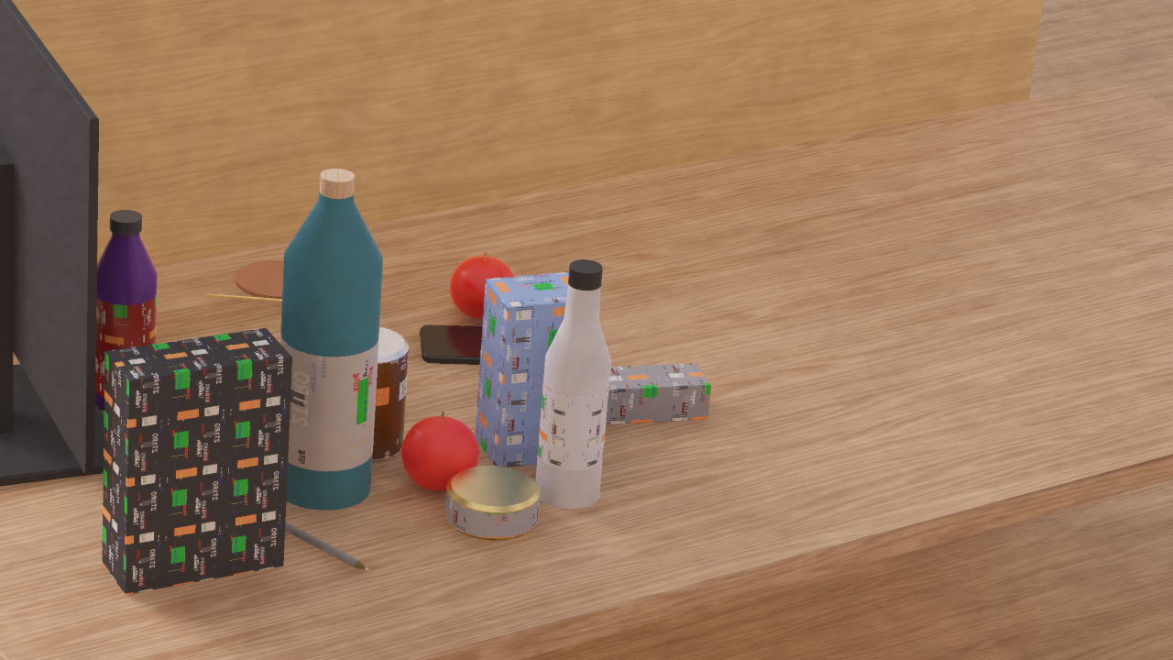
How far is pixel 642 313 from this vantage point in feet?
11.271

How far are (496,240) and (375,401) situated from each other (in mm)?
599

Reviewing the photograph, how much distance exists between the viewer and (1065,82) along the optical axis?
6162mm

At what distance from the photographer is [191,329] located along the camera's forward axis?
10.899 feet

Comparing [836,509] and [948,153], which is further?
[948,153]

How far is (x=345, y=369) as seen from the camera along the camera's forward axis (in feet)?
9.678

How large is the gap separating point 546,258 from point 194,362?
805mm

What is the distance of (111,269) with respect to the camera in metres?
3.090

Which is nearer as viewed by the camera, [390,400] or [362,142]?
[390,400]

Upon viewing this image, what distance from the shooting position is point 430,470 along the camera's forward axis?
3022 millimetres

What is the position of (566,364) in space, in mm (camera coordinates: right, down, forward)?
(-18, 31, 2987)

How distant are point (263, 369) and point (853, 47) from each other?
4.886 feet

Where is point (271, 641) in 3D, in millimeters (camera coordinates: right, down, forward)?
(-265, 262, 2796)

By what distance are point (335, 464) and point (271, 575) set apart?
0.141 metres

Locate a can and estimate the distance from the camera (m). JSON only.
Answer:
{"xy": [492, 502], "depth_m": 2.971}

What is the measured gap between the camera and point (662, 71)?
3962mm

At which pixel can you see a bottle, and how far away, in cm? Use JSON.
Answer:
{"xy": [332, 349], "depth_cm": 293.8}

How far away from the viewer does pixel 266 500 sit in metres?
2.872

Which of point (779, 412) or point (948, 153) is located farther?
point (948, 153)
